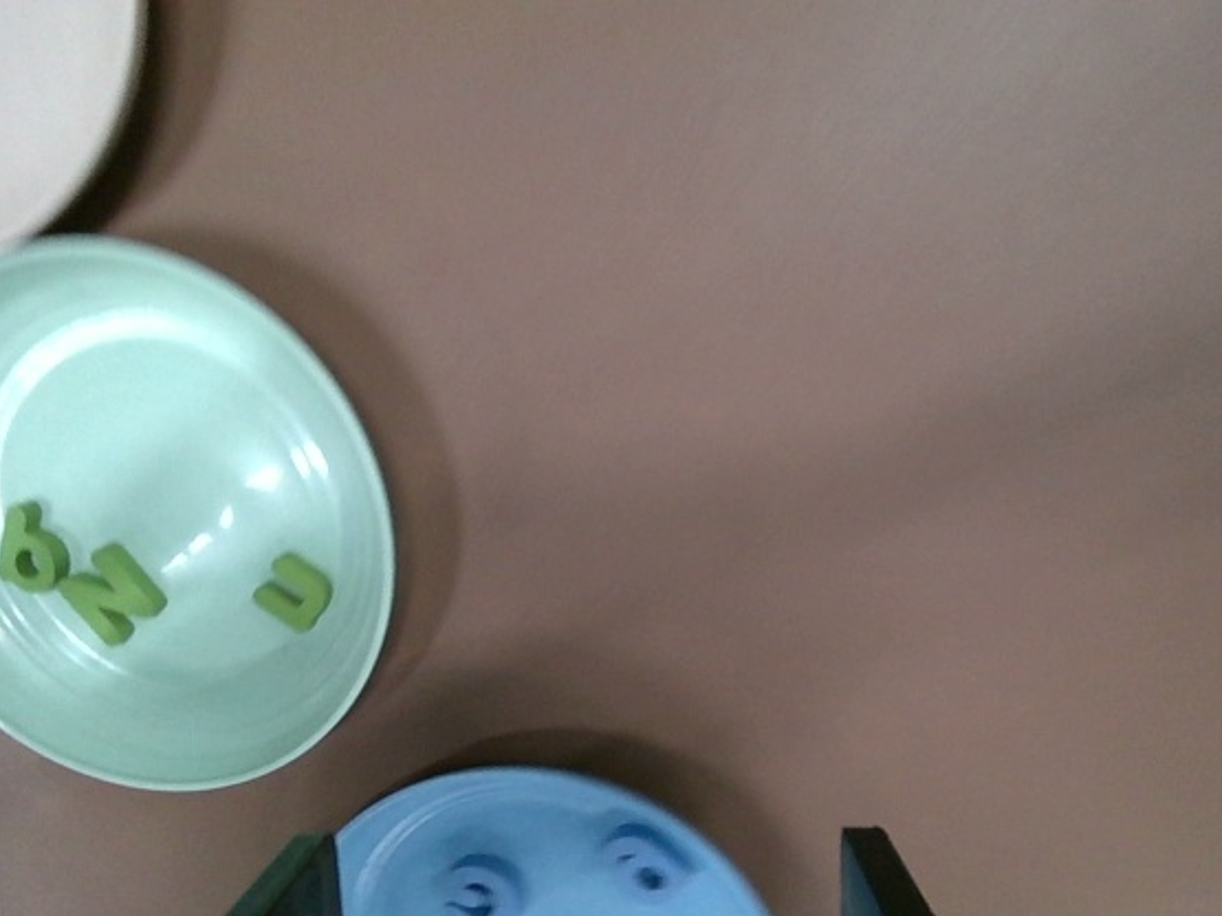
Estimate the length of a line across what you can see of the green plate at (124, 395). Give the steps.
Actual span ≈ 19.1 cm
Edge pixels: (167, 254), (167, 787)
Span in the image = 787 - 254 = 533 px
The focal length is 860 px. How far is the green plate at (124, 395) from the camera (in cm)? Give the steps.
Depth = focal length × actual span / span in the image = 860 × 19.1 / 533 = 30.8 cm
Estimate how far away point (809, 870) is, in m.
0.322
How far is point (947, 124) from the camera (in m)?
0.255
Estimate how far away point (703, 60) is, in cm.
25.9
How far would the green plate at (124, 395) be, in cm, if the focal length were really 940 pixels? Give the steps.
Depth = focal length × actual span / span in the image = 940 × 19.1 / 533 = 33.7 cm
